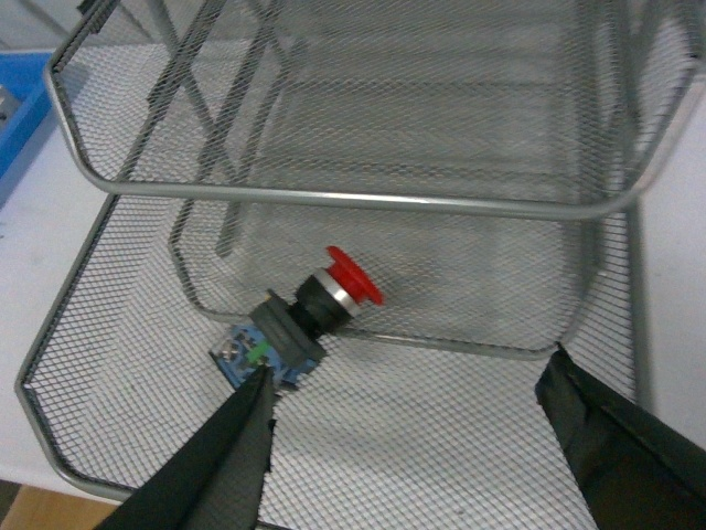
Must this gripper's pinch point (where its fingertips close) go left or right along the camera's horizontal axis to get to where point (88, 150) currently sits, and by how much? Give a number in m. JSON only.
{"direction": "left", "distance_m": 0.133}

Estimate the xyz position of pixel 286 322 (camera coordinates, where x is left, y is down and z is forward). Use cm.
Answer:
(2.9, 2.3, 19.0)

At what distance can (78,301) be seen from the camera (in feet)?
0.696

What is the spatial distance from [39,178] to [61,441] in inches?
13.76

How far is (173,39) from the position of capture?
9.51 inches

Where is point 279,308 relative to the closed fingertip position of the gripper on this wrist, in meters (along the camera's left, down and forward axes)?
(0.040, -0.006, 0.093)

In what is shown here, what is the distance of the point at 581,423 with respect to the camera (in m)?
0.085

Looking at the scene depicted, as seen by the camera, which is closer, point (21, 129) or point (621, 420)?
point (621, 420)

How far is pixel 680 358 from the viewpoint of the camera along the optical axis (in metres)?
0.262

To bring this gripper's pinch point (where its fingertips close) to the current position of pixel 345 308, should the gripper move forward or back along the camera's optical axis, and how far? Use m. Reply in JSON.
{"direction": "forward", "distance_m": 0.095}

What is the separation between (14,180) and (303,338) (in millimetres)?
421

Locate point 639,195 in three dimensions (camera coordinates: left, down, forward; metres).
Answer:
(-0.091, -0.024, 0.139)

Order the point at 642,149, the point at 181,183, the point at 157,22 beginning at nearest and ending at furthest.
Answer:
the point at 642,149, the point at 181,183, the point at 157,22

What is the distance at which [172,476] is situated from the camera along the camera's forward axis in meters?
0.068

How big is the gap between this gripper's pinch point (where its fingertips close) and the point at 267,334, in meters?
0.100

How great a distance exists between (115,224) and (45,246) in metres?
0.214

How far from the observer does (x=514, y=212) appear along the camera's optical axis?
0.507 ft

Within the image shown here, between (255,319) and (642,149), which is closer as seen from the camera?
(642,149)

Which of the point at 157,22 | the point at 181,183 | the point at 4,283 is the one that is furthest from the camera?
the point at 4,283

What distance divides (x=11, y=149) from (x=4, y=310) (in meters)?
0.191

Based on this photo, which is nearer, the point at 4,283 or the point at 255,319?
the point at 255,319

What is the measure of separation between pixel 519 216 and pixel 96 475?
0.665 ft

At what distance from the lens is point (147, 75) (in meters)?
0.236

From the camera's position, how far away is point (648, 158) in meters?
0.138

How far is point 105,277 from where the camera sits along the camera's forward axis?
22.5 centimetres

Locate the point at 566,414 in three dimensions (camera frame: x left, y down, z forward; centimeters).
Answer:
(-4.4, 3.0, 9.0)

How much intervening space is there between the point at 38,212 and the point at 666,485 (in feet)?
1.622
